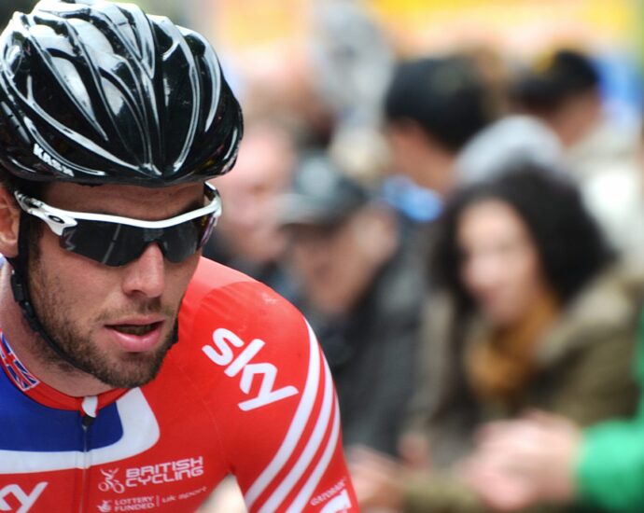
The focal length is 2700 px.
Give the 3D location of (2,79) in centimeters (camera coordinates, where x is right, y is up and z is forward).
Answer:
(-63, 35, 532)

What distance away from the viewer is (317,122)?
1700cm

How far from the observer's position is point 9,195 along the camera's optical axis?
5.60 metres

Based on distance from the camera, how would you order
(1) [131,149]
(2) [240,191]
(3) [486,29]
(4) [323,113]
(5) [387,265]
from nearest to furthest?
(1) [131,149] < (5) [387,265] < (2) [240,191] < (4) [323,113] < (3) [486,29]

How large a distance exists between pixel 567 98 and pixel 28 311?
1002cm

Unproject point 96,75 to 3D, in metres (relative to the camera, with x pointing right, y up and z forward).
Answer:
(-0.44, 0.35, 5.23)

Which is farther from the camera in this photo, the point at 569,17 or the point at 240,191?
the point at 569,17

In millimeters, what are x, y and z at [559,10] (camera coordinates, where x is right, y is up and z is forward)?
(1841, 1906, 20906)

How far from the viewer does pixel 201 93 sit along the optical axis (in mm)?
5437

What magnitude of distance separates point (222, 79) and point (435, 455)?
4663 mm

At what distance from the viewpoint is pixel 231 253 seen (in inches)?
560

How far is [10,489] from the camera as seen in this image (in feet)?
19.3

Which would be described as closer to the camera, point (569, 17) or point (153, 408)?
point (153, 408)

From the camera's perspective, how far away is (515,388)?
9.67 metres

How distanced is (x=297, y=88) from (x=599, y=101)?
9.56 feet

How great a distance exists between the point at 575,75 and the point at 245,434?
385 inches

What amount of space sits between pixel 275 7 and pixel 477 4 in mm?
2920

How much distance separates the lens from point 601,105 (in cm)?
1608

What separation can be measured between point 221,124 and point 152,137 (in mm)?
323

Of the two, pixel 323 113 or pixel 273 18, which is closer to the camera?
pixel 323 113

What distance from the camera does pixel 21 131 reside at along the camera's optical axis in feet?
17.4

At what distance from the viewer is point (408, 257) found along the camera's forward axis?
11.2 meters

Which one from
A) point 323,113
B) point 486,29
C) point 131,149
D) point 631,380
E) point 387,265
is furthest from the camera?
point 486,29
